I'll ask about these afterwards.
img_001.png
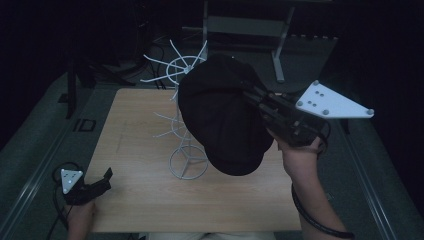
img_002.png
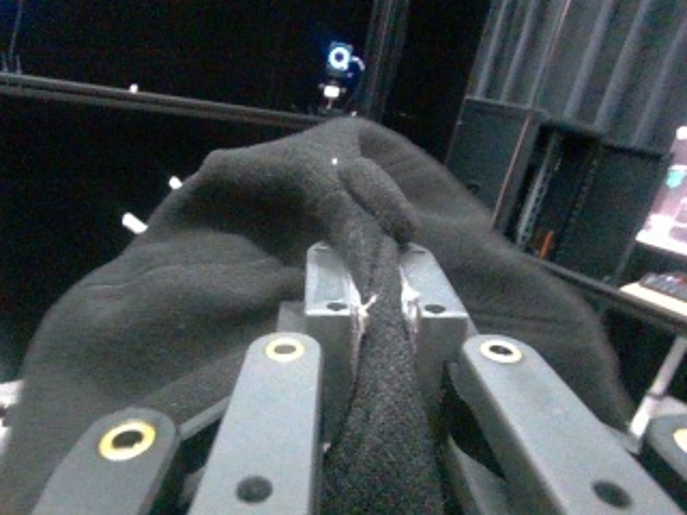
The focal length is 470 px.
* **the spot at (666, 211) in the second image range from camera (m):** 1.45
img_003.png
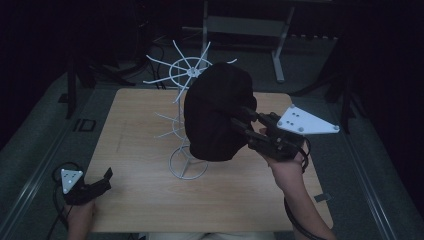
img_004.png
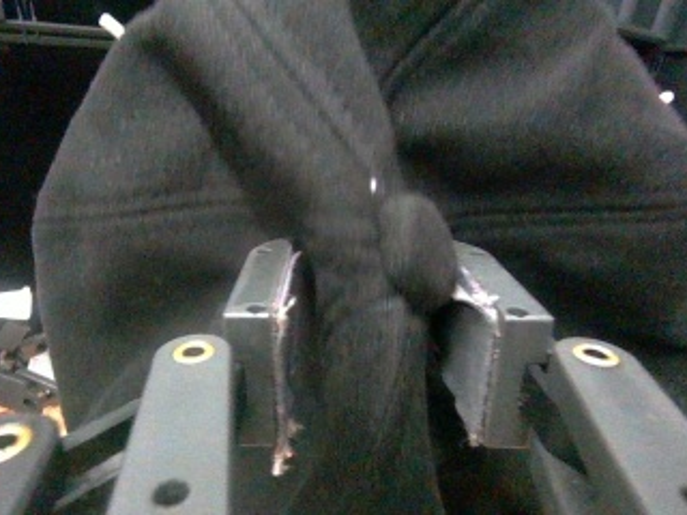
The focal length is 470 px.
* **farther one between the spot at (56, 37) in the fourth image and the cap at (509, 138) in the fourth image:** spot at (56, 37) in the fourth image
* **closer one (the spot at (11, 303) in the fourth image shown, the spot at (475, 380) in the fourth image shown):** spot at (475, 380) in the fourth image shown
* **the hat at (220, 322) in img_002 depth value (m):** 0.11
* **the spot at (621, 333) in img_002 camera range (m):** 1.82
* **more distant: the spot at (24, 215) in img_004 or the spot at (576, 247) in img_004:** spot at (24, 215) in img_004
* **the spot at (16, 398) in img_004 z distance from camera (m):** 0.41
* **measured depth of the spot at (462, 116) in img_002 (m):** 1.54
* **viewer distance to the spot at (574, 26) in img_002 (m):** 2.03
